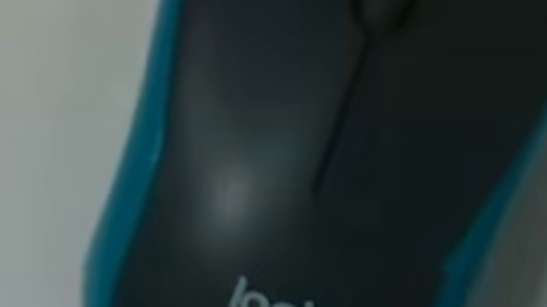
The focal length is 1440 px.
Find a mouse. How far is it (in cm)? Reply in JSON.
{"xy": [373, 34], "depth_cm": 18.9}
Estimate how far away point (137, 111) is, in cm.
19.8
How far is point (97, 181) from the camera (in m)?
0.227
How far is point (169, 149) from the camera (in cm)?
19.2
